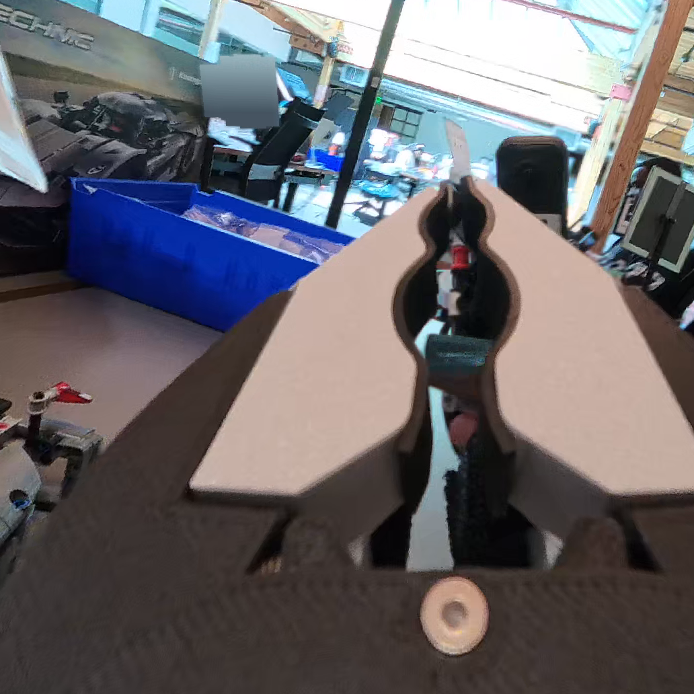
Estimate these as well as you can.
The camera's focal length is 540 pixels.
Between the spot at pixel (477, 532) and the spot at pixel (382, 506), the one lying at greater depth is the spot at pixel (477, 532).
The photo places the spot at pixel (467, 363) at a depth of 16.3 cm.
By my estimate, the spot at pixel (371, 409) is 7.7 cm from the camera.
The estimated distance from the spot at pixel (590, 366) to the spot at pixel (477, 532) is 16.3 cm.
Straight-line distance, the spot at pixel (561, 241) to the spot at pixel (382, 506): 5.8 cm.
